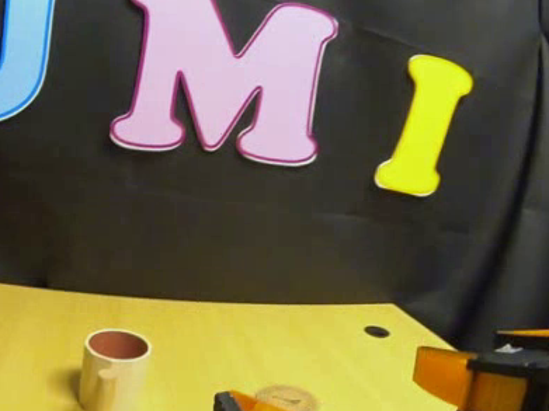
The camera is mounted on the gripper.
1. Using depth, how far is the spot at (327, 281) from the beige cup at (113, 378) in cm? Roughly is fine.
57 centimeters.
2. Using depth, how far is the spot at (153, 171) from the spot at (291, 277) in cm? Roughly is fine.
36 centimeters.
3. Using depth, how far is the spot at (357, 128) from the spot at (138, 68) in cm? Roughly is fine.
39 centimeters.
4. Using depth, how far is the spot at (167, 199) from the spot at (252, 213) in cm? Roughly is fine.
15 centimeters.
